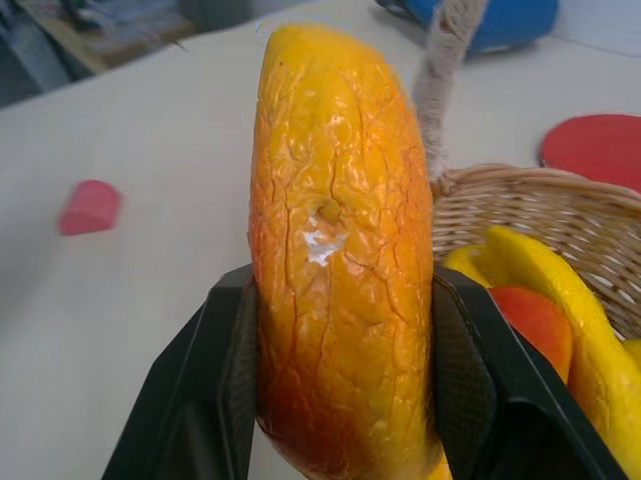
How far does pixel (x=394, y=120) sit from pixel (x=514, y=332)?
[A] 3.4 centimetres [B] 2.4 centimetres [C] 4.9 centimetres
C
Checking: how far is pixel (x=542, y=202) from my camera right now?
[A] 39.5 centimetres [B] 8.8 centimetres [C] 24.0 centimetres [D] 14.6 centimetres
C
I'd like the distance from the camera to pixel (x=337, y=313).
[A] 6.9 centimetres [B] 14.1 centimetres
A
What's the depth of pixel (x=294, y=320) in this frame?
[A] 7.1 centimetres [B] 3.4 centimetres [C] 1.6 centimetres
A
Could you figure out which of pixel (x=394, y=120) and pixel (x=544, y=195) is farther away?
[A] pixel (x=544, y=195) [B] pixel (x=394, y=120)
A
